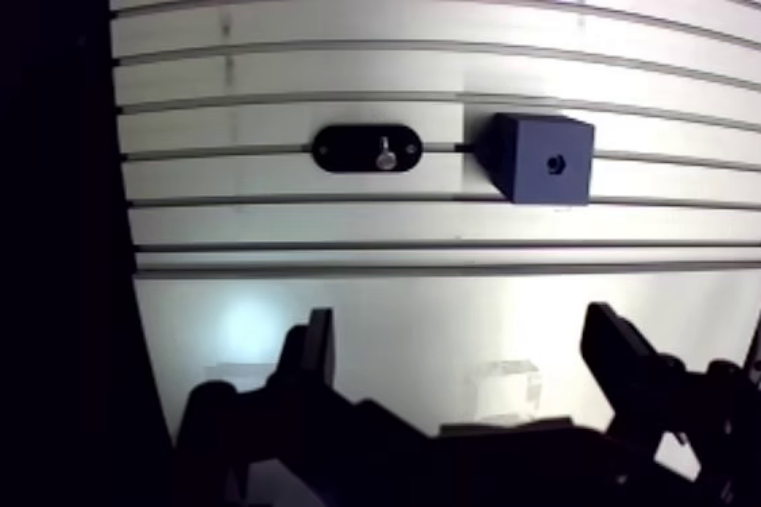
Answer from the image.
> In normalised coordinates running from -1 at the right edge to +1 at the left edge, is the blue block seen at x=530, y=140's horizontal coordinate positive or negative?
Negative
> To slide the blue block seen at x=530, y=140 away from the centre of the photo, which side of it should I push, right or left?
Left
